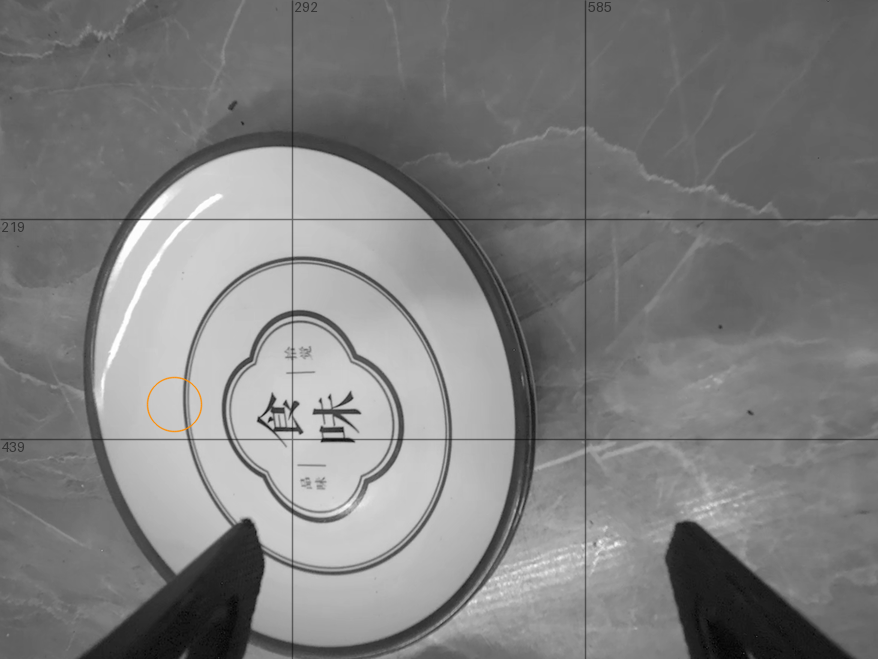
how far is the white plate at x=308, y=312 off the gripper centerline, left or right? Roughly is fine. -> 6 centimeters to the left to line up with the white plate at x=308, y=312.
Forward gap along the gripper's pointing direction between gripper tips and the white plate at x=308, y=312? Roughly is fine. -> Looks like 8 centimeters.
